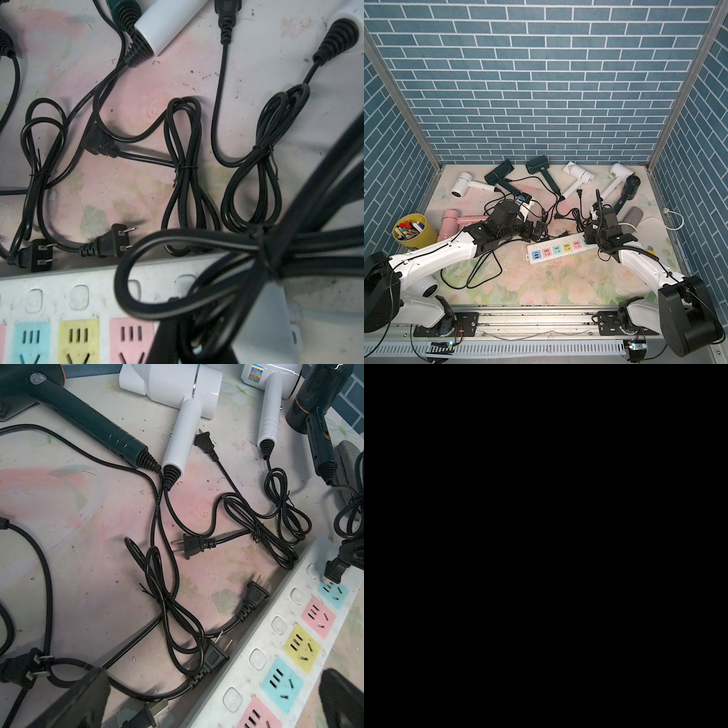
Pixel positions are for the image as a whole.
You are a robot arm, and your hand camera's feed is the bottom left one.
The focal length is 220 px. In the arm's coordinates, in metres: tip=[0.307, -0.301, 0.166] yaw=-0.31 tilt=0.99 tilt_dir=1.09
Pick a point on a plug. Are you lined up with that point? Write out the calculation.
Plug: pixel (332, 573)
Spot straight below the gripper: (177, 672)
Offset right in the picture: about 0.160 m
Offset up in the picture: about 0.091 m
Picture right, in the arm's axes = (cos(yaw), sin(yaw)) = (cos(-0.31), sin(-0.31)) = (0.952, -0.305)
Picture up, in the arm's axes = (-sin(yaw), cos(yaw)) = (0.305, 0.952)
Move = offset right * picture right + offset up * picture up = 0.160 * (0.952, -0.305) + 0.091 * (0.305, 0.952) = (0.180, 0.038) m
New position = tip + move = (0.307, -0.301) + (0.180, 0.038) = (0.487, -0.263) m
Distance to move = sqrt(0.180^2 + 0.038^2) = 0.184 m
Lined up (within 0.02 m)? 0.184 >= 0.02, so no
